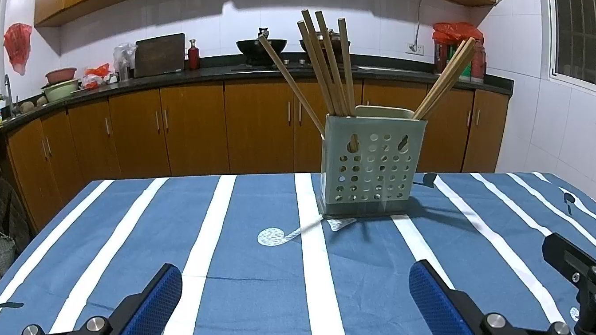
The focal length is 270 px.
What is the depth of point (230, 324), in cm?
21.8
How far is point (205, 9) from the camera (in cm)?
163.3
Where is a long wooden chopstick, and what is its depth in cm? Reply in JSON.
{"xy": [308, 44], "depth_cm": 24.7}
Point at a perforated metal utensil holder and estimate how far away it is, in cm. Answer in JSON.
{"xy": [369, 180], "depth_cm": 35.7}
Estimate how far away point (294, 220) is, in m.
0.372
